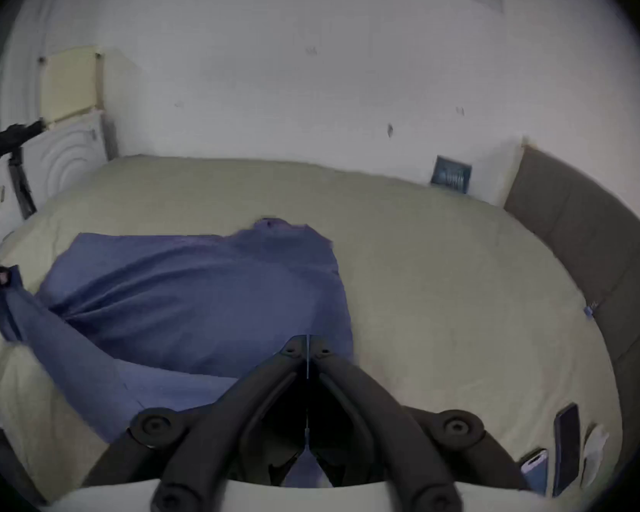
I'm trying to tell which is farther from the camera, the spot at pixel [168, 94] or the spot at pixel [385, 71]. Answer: The spot at pixel [168, 94]
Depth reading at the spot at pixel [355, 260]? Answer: 37.3cm
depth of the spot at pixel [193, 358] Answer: 20.3cm
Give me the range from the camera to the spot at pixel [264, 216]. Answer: 45.5cm
